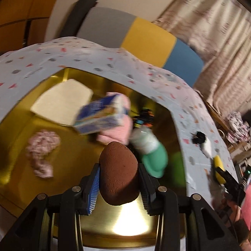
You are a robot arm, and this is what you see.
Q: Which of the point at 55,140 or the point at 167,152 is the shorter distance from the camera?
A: The point at 55,140.
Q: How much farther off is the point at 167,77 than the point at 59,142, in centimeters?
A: Roughly 58.7 cm.
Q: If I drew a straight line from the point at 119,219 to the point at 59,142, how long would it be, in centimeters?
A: Roughly 14.6 cm.
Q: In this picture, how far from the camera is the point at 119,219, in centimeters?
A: Roughly 12.7 cm.
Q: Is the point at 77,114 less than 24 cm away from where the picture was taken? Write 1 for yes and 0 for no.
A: 1
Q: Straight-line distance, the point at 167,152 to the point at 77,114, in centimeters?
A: Roughly 19.0 cm.
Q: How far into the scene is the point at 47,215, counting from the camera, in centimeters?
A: Roughly 4.3 cm.
